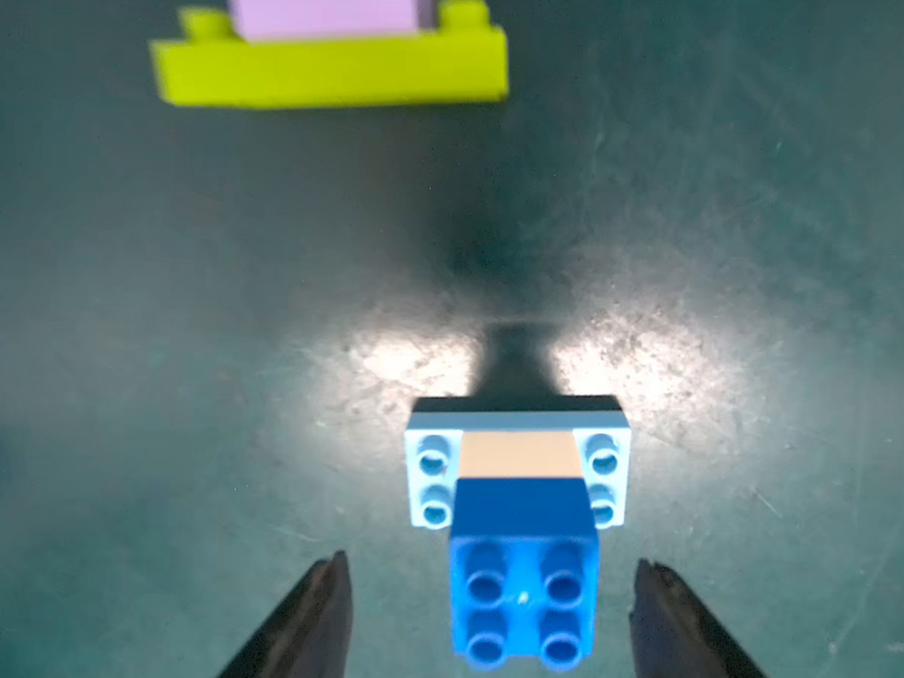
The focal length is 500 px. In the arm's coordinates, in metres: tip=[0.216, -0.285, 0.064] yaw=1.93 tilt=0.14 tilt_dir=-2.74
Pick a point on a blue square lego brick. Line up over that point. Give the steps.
Blue square lego brick: at (523, 522)
Where the gripper would land: (493, 580)
Offset right in the picture ≈ 0.006 m
Offset up in the picture ≈ 0.007 m
Picture right, in the arm's axes = (cos(yaw), sin(yaw)) = (cos(1.93), sin(1.93)) = (-0.352, 0.936)
Picture up, in the arm's axes = (-sin(yaw), cos(yaw)) = (-0.936, -0.352)
Move = offset right × picture right + offset up × picture up = 0.006 × (-0.352, 0.936) + 0.007 × (-0.936, -0.352) = (-0.009, 0.003) m
New position = tip + move = (0.216, -0.285) + (-0.009, 0.003) = (0.207, -0.282) m
Length of the move = √((-0.009)² + 0.003²) = 0.009 m
Lined up before moving (within 0.02 m)? 0.009 < 0.02, so yes
